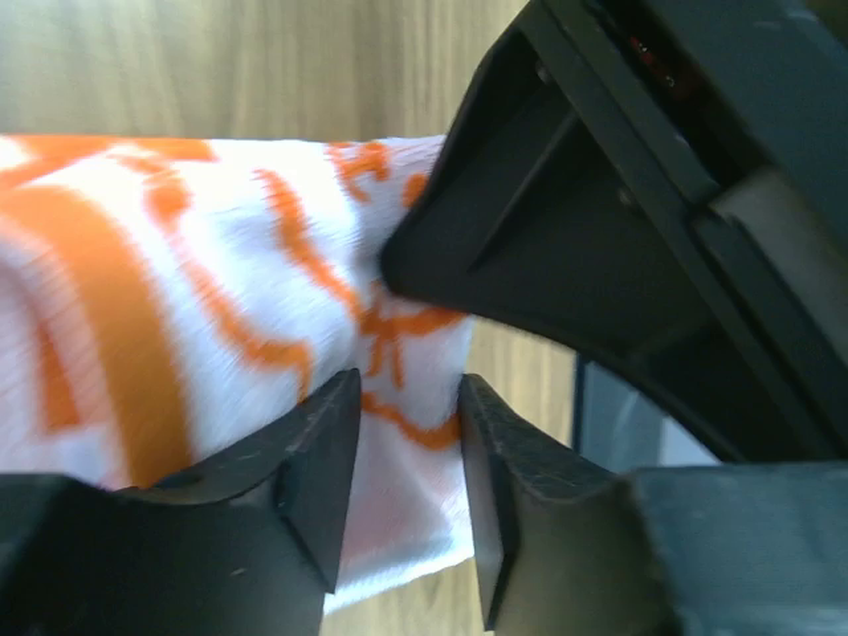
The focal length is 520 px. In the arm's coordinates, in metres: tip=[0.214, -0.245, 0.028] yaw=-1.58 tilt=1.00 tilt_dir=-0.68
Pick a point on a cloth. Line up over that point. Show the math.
Cloth: at (190, 281)
Spot straight below the gripper: (407, 382)
Gap right in the picture ~ -0.058 m
Gap up in the picture ~ 0.032 m
Picture right, in the arm's axes = (cos(yaw), sin(yaw)) = (cos(-1.58), sin(-1.58)) = (-0.009, -1.000)
Picture up, in the arm's axes = (-sin(yaw), cos(yaw)) = (1.000, -0.009)
Move = gap right * picture right + gap up * picture up = -0.058 * (-0.009, -1.000) + 0.032 * (1.000, -0.009) = (0.033, 0.058) m
New position = tip + move = (0.214, -0.245) + (0.033, 0.058) = (0.247, -0.187) m
Length of the move = sqrt(0.033**2 + 0.058**2) = 0.067 m
Lined up before the move (within 0.02 m)? 0.067 >= 0.02, so no
